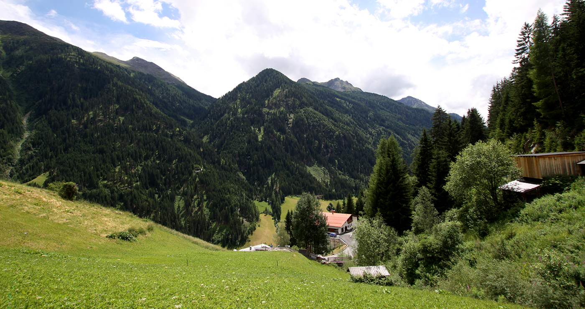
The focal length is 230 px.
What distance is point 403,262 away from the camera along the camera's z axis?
949 inches

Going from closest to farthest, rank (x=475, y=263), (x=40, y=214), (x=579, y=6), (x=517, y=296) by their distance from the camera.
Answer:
(x=517, y=296) → (x=475, y=263) → (x=40, y=214) → (x=579, y=6)

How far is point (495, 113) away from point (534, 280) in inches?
3055

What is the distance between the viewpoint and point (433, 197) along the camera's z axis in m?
36.8

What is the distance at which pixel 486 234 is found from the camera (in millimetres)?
23156

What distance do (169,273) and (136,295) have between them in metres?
5.96

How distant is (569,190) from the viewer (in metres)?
21.8

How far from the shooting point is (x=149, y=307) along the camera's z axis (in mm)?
9023

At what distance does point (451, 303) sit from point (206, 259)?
77.5ft

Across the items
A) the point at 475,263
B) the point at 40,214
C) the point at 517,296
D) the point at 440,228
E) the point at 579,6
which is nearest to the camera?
the point at 517,296

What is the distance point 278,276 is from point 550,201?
25121 mm

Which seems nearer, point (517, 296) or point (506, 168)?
point (517, 296)

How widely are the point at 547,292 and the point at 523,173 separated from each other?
77.3ft

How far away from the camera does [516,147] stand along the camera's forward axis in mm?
40781

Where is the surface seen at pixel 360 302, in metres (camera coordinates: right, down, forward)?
(3.58, 7.79, 12.01)

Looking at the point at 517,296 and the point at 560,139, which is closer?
the point at 517,296

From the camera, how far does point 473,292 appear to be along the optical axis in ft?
48.3

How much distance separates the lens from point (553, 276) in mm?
12234

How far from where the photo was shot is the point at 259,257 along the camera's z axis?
97.3 feet

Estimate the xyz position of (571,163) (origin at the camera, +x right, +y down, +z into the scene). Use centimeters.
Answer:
(2837, 95, 2311)

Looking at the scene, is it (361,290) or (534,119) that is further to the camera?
(534,119)

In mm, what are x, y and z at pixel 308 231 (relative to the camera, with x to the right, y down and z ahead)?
(3428, 16430, 48500)

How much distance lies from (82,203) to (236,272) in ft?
124
